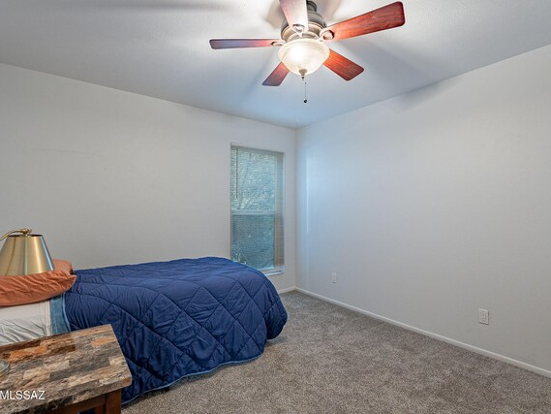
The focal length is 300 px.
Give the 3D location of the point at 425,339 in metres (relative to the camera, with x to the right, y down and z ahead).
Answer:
(1.36, 1.21, 2.74)

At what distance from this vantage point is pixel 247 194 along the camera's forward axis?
393cm

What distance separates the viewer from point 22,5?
1.71 metres

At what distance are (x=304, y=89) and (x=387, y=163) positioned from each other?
1.17 meters

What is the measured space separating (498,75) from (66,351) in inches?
132

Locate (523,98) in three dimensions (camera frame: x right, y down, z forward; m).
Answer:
(1.87, -0.82, 2.30)

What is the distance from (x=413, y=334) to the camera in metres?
2.87

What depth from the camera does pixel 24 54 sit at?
7.41 feet

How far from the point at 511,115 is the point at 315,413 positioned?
8.40ft

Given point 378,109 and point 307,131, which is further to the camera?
point 307,131

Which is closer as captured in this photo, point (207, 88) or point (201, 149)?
point (207, 88)

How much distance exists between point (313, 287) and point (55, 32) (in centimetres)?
366

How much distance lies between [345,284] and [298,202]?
51.2 inches

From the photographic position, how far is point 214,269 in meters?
2.65

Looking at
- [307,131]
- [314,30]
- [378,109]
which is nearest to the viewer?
[314,30]

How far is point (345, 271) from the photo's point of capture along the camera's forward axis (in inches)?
142

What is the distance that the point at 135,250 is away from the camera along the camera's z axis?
3.01 metres

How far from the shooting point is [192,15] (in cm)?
181

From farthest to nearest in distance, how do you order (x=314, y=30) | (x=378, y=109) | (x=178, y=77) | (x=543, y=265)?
1. (x=378, y=109)
2. (x=178, y=77)
3. (x=543, y=265)
4. (x=314, y=30)

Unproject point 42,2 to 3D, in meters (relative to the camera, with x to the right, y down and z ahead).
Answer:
(-1.34, -1.17, 1.69)

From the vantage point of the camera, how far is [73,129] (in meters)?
2.71

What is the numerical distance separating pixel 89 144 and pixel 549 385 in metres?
4.10

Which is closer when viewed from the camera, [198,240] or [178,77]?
[178,77]
